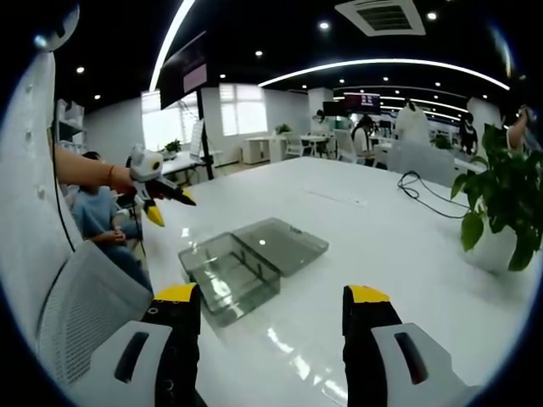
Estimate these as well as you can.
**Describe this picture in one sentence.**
A wide-angle view shows gripper jaws with yellow tips in front of an open, see-through grey box on a white table, with a leafy potted plant to the right, a hand holding another yellow-tipped device to the left, and an office in the background.

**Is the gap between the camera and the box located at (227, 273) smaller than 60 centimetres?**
yes

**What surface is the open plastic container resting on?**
It is resting on a glossy white table.

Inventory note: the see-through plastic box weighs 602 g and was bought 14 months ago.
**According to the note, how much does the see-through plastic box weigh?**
The see-through plastic box weighs 602 g.

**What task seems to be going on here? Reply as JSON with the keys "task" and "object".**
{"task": "handling an open container with grippers, possibly to close its lid", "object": "see-through grey plastic box"}

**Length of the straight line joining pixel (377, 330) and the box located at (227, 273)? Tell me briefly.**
About 27.7 centimetres.

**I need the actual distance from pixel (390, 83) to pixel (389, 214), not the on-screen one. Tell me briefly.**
About 589.8 centimetres.

